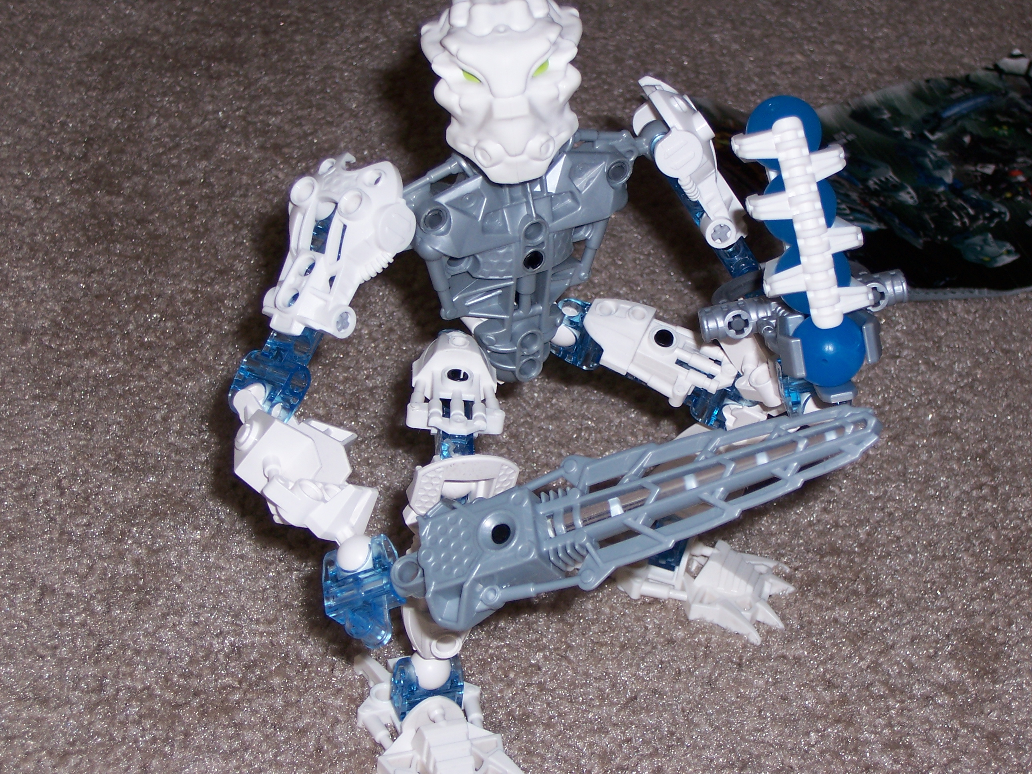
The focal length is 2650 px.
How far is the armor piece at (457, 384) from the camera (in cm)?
61.2
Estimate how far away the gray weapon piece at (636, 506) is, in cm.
59.2
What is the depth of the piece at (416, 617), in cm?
61.4
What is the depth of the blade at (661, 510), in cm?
59.2
